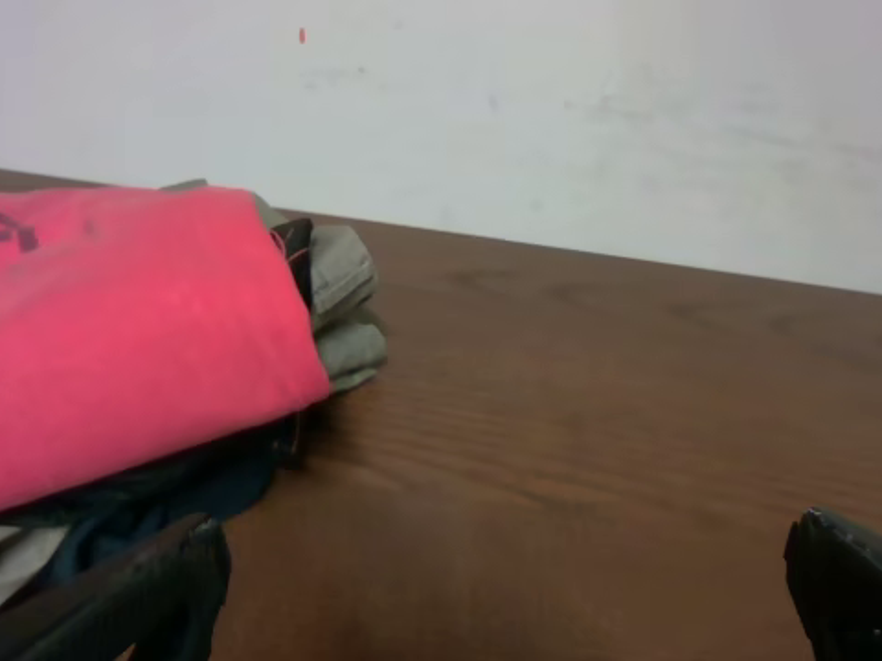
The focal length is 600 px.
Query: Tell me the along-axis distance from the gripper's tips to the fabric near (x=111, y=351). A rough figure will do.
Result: About 11cm along the axis.
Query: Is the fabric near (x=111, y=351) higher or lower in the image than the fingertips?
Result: In the image, the fabric near (x=111, y=351) appears higher than the fingertips.
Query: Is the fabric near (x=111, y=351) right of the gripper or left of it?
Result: I'd say left.
